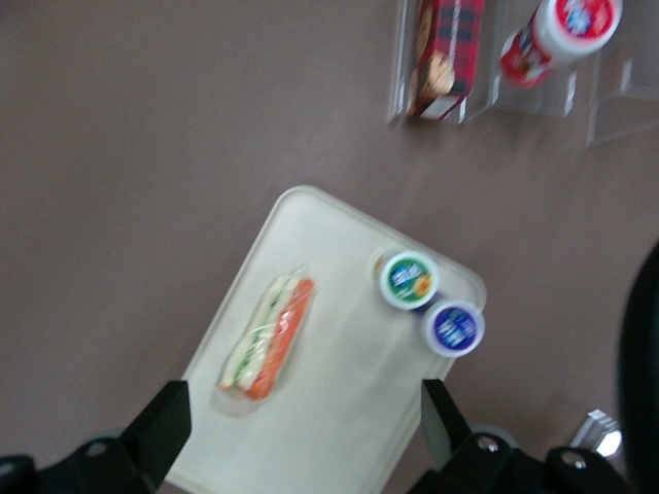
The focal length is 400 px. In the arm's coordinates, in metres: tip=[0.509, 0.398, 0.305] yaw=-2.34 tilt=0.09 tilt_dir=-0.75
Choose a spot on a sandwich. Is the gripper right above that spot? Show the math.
Sandwich: at (268, 336)
Going straight down, the gripper lands at: (327, 282)
Error right in the image ≈ -0.059 m
Error up in the image ≈ -0.044 m
Image right, in the arm's axes = (cos(yaw), sin(yaw)) = (cos(-2.34), sin(-2.34)) = (-0.696, -0.718)
Image up, in the arm's axes = (-sin(yaw), cos(yaw)) = (0.718, -0.696)
Move = error right × image right + error up × image up = -0.059 × (-0.696, -0.718) + (-0.044) × (0.718, -0.696) = (0.009, 0.073) m
Target = tip + move = (0.509, 0.398) + (0.009, 0.073) = (0.518, 0.471) m
Distance to move = √(0.009² + 0.073²) = 0.074 m
Lined up (within 0.02 m)? 0.074 ≥ 0.02, so no
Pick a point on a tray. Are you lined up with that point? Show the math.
Tray: at (340, 432)
Going straight down, the gripper lands at: (327, 282)
Error right in the image ≈ 0.011 m
Error up in the image ≈ -0.180 m
Image right, in the arm's axes = (cos(yaw), sin(yaw)) = (cos(-2.34), sin(-2.34)) = (-0.696, -0.718)
Image up, in the arm's axes = (-sin(yaw), cos(yaw)) = (0.718, -0.696)
Move = error right × image right + error up × image up = 0.011 × (-0.696, -0.718) + (-0.180) × (0.718, -0.696) = (-0.137, 0.117) m
Target = tip + move = (0.509, 0.398) + (-0.137, 0.117) = (0.372, 0.515) m
Distance to move = √((-0.137)² + 0.117²) = 0.180 m
Lined up (within 0.02 m)? 0.180 ≥ 0.02, so no
